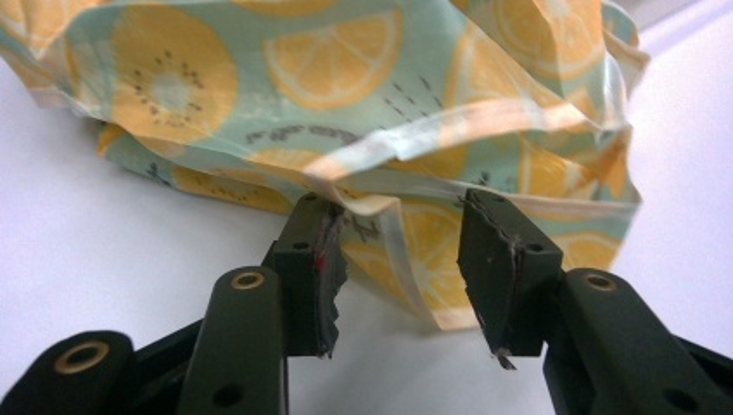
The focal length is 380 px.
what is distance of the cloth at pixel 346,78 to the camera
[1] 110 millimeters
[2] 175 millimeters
1
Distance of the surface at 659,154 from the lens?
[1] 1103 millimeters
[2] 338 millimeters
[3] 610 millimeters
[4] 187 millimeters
4
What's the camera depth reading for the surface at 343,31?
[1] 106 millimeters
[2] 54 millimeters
1
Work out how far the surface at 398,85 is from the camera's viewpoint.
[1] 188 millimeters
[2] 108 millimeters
2
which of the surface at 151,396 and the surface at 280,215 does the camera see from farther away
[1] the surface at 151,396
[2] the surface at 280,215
2
